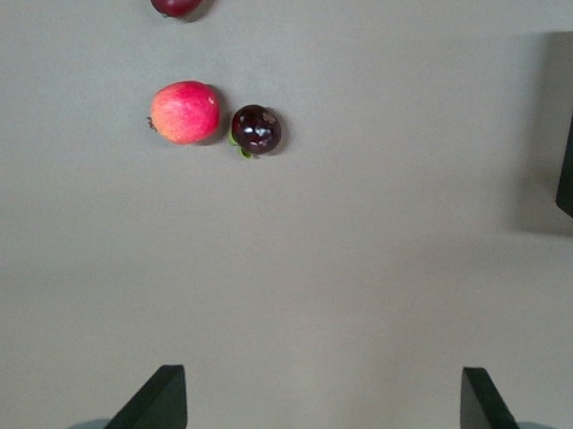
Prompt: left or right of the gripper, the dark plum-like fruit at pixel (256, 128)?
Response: Going by the photo, left.

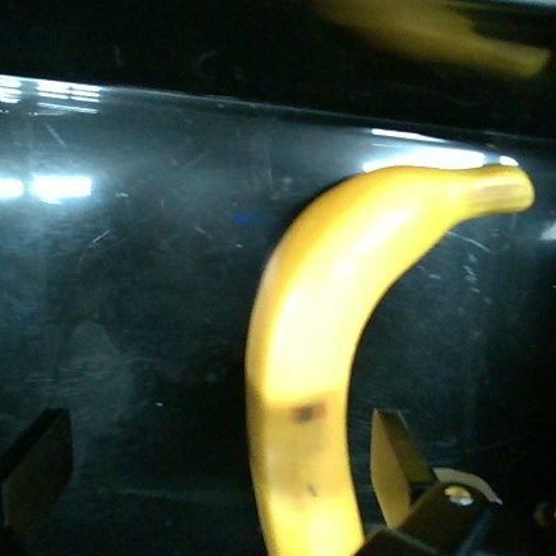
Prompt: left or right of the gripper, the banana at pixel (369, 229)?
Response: Going by the photo, right.

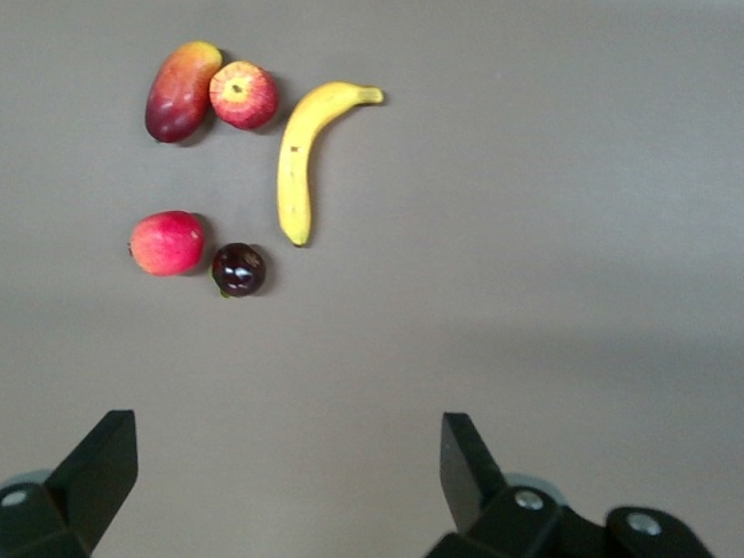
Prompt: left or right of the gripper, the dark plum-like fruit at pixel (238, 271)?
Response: Going by the photo, left.

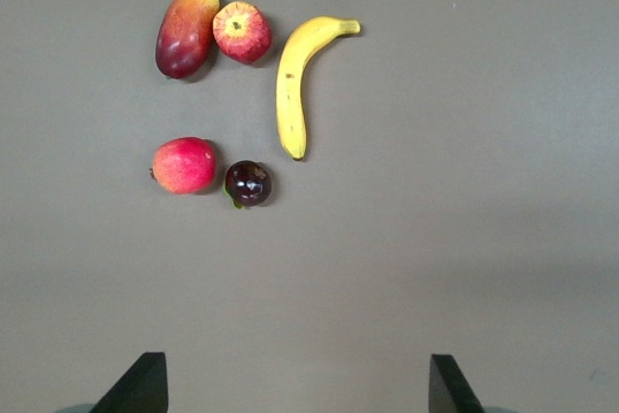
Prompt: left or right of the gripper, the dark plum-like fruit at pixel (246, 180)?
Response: Going by the photo, left.

